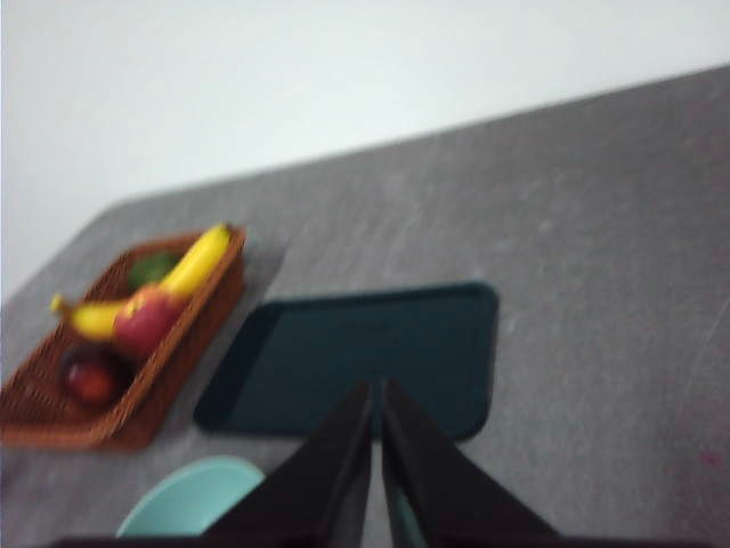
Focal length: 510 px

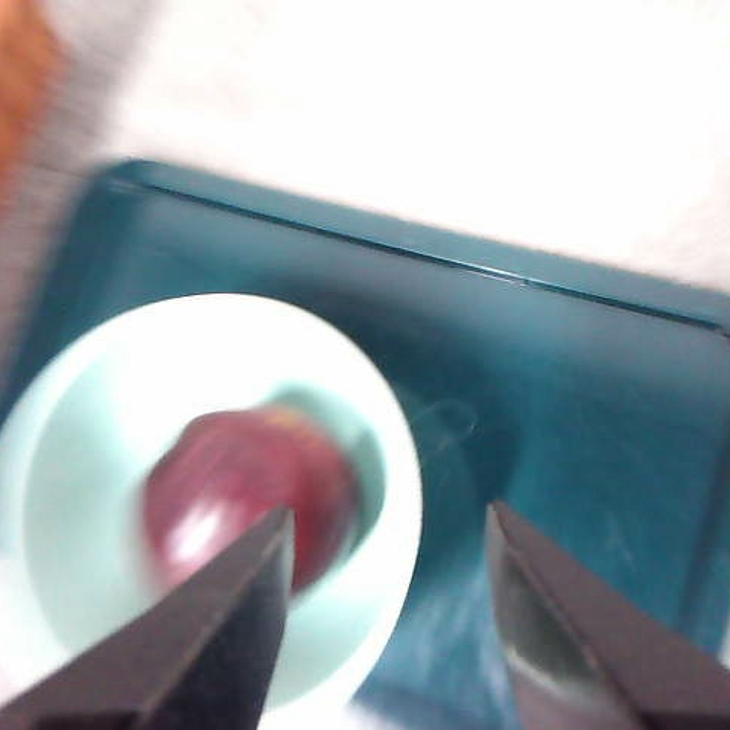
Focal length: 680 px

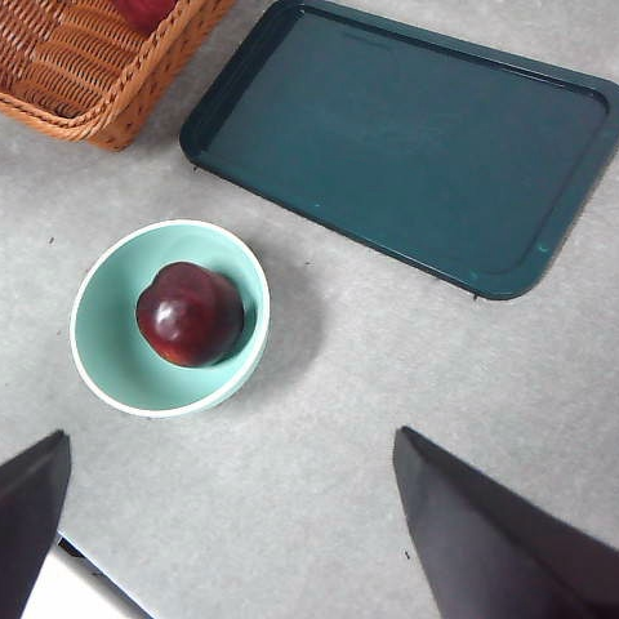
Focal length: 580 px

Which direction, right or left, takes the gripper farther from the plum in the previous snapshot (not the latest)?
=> right
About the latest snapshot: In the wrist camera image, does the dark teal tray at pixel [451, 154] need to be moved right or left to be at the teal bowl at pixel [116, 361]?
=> left
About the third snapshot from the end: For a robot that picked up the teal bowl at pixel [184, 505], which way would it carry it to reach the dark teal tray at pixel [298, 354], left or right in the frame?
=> right
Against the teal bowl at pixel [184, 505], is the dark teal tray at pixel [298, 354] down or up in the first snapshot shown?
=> up
